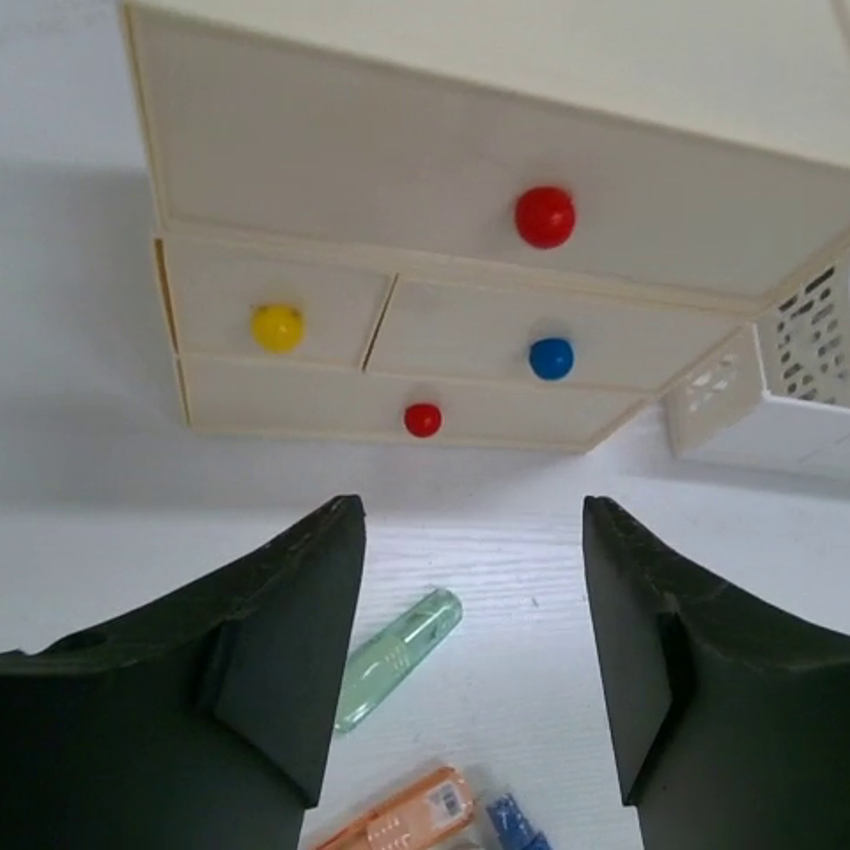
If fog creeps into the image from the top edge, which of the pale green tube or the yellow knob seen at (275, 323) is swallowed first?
the yellow knob
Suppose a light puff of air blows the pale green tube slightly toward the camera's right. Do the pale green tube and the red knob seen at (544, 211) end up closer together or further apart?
closer together
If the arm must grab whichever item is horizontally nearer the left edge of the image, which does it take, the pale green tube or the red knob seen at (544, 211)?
the pale green tube
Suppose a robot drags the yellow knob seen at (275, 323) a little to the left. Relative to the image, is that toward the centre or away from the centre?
away from the centre
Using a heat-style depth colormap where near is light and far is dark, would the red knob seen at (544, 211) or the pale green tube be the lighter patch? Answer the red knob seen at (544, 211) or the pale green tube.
the red knob
